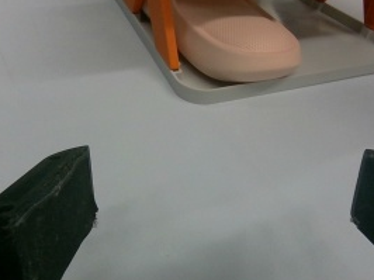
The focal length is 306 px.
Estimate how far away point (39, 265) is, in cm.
6.9
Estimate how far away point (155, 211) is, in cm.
15.6
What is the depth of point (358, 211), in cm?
9.5
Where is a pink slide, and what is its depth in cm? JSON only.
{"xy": [234, 34], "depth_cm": 22.3}
